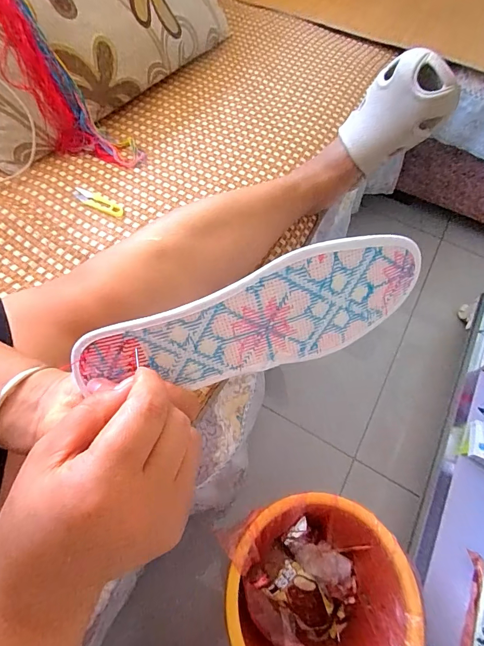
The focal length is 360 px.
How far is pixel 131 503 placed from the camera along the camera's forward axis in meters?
0.16

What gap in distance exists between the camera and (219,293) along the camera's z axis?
8.89 inches

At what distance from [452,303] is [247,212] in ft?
3.23

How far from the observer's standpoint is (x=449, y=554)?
641 mm

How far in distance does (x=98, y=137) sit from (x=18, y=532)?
0.65 meters

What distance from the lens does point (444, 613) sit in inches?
23.00

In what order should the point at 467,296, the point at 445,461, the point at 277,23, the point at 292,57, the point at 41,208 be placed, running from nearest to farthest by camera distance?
the point at 41,208 < the point at 445,461 < the point at 292,57 < the point at 277,23 < the point at 467,296

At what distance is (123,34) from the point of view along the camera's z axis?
25.11 inches

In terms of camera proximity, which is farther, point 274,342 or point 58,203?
point 58,203

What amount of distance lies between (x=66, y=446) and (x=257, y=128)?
687 millimetres

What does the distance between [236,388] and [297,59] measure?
0.79 m

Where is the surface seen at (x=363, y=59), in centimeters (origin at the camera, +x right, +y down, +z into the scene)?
(25.9, -56.2, 77.2)

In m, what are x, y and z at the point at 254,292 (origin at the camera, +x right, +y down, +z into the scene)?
(0.008, -0.020, 0.230)

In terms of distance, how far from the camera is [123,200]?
23.04 inches

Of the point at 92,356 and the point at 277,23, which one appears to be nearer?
the point at 92,356

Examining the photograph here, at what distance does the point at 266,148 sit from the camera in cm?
67.1

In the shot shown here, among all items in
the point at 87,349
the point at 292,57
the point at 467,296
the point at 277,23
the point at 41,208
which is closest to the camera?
the point at 87,349

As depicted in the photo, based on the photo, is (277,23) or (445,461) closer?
(445,461)

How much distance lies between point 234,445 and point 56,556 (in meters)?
0.42

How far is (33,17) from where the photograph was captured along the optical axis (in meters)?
0.55

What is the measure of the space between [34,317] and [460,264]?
127.0cm

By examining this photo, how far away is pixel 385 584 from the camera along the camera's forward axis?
1.685ft

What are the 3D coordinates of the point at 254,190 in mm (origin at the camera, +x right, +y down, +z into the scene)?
(17, -189, 517)
